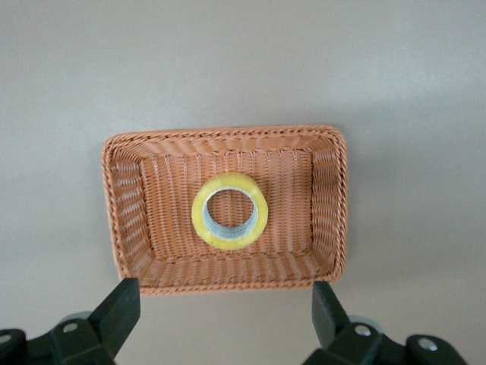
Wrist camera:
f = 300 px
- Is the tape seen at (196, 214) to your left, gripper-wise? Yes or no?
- yes
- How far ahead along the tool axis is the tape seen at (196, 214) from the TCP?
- about 26.8 centimetres
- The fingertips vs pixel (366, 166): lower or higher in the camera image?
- lower
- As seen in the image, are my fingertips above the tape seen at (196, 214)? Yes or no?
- no
